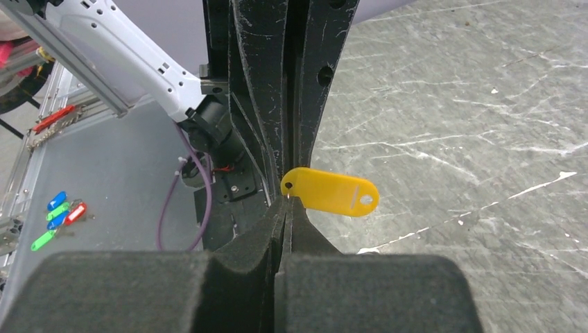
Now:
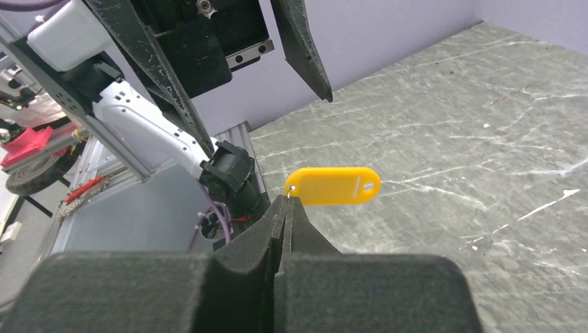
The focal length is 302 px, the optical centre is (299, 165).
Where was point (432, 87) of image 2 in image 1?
[443, 39]
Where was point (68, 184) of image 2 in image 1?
[38, 107]
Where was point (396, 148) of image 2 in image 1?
[395, 107]
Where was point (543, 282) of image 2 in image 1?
[521, 262]
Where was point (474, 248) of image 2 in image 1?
[460, 223]
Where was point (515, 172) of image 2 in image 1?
[515, 147]
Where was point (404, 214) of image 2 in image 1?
[394, 180]
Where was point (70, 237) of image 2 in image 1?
[41, 171]
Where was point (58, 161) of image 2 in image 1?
[23, 81]
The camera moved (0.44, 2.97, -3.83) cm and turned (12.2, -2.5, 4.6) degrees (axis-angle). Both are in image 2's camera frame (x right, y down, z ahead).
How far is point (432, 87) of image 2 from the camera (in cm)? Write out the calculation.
Match in image 1: (443, 39)
Lens distortion: small
Without the rotation = (443, 39) rotated by (-12.2, 2.5, -4.6) degrees = (442, 97)
Parallax in x = 442 - 432 = 10 px
Pixels from centre = 442 - 299 = 143 px
Depth = (focal length × move right - pixels from centre × move ahead) / parallax = (302 × 0.44 - 143 × (-3.83)) / 10 = (132.88 - (-547.69)) / 10 = 680.57 / 10 = 68.1 cm
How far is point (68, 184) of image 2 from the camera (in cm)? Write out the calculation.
Match in image 1: (38, 107)
Lens distortion: small
Without the rotation = (38, 107) rotated by (-12.2, 2.5, -4.6) degrees = (62, 192)
Parallax in y = 192 - 184 = 8 px, too small to triangulate
Estimated depth ≈ 133.5 cm
